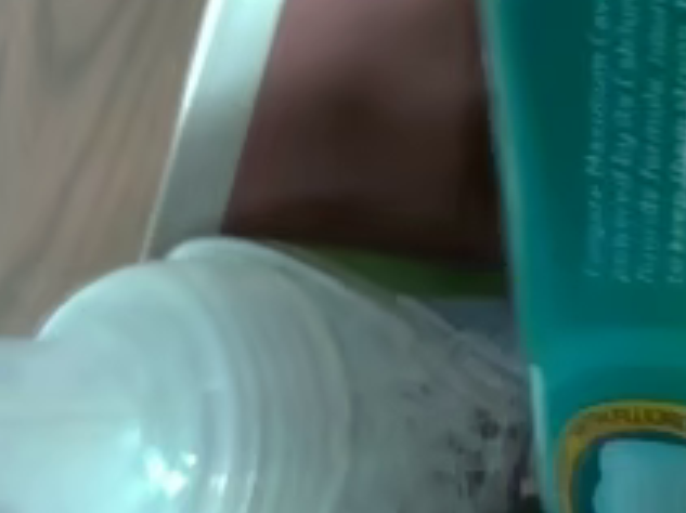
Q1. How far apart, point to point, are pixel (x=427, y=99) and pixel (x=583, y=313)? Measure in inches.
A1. 5.9

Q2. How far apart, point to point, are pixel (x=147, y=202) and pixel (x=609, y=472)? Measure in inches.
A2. 11.4

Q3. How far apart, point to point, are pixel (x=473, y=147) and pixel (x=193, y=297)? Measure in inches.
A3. 4.3

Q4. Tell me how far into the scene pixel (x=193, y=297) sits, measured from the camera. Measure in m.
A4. 0.133

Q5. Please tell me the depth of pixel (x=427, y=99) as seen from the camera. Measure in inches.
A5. 8.5

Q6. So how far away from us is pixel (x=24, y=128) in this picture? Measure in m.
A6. 0.402

